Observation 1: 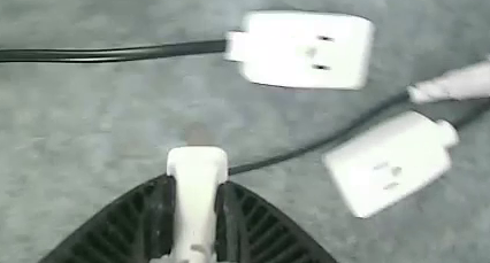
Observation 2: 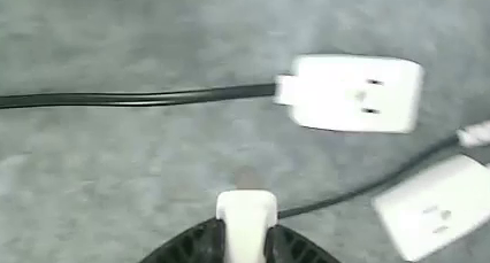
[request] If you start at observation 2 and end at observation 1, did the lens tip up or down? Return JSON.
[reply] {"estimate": "down"}
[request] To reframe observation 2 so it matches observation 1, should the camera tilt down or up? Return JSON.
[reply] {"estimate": "down"}
